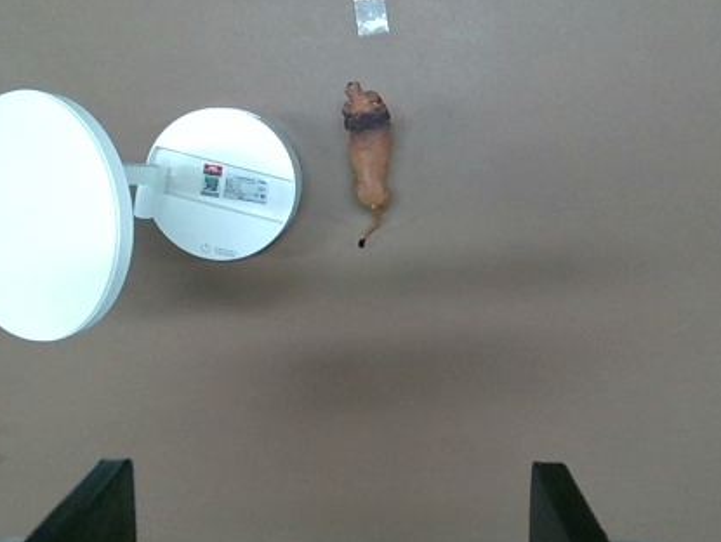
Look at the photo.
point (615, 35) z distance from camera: 20 inches
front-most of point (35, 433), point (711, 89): point (711, 89)
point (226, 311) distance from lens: 22 inches
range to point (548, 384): 22 inches
